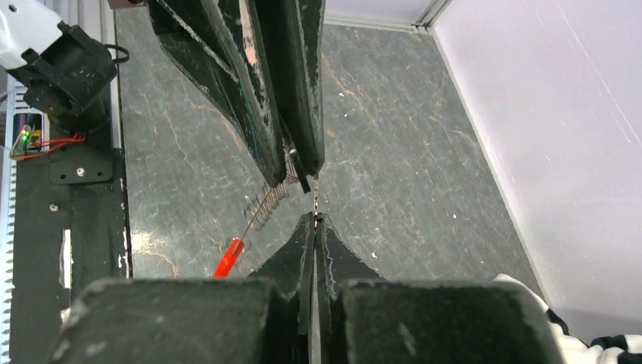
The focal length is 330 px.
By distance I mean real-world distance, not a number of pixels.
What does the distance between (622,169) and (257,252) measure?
612mm

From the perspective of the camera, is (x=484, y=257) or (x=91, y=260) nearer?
(x=91, y=260)

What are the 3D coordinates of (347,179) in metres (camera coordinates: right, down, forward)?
(0.049, -0.007, 0.578)

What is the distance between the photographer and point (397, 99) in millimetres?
697

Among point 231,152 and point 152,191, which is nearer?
point 152,191

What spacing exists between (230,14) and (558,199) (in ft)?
2.416

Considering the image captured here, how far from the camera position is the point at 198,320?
0.102ft

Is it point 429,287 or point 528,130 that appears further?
point 528,130

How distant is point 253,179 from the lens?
51.6cm

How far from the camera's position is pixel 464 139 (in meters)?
0.727

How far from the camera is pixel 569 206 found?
616mm

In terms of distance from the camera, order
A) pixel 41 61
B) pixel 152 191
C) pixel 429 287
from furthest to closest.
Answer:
pixel 152 191 → pixel 41 61 → pixel 429 287

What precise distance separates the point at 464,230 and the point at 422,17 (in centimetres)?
57.7

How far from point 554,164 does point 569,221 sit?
112mm

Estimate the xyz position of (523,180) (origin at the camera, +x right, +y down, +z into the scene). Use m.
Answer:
(0.433, -0.006, 0.689)

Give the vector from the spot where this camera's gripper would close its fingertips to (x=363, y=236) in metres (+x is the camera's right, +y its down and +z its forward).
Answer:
(0.076, 0.072, 0.399)

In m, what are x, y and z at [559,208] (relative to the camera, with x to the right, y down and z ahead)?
(0.468, 0.050, 0.633)

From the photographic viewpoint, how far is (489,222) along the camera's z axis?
2.170 ft

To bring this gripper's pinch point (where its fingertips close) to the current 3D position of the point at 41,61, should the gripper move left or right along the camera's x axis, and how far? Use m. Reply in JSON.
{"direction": "left", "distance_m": 0.269}

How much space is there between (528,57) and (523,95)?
0.074 metres

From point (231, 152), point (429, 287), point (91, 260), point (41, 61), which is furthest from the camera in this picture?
point (231, 152)

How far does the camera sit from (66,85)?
0.335 metres

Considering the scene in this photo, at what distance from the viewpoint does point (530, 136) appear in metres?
0.667

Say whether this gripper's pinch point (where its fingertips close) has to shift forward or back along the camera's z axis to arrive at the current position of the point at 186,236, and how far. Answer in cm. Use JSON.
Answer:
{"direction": "forward", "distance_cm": 30.1}

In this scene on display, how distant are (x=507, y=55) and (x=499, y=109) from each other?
11.2 centimetres

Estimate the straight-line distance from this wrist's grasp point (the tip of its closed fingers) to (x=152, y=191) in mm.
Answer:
385

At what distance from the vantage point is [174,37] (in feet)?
0.420
